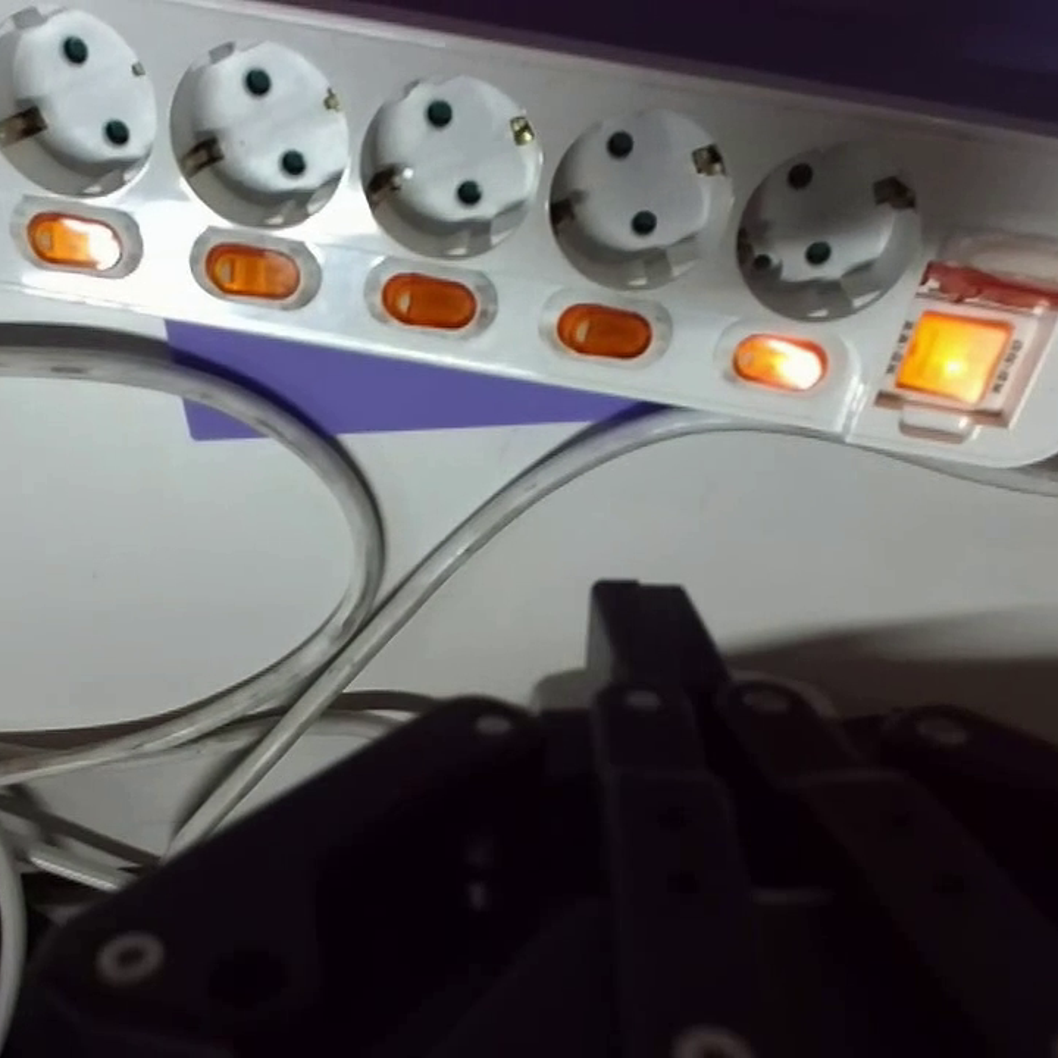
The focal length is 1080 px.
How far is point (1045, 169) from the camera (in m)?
0.23
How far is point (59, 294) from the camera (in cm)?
26.0
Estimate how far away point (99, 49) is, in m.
0.24
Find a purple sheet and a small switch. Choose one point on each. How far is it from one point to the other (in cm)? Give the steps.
Purple sheet: at (447, 390), depth: about 30.2 cm
Small switch: at (778, 363), depth: about 25.5 cm
Difference in the image plane: about 7.8 cm
Depth difference = 30.2 - 25.5 = 4.7 cm
Distance = sqrt(difference in the image plane^2 + depth difference^2) = sqrt(7.8^2 + 4.7^2) = 9.1 cm
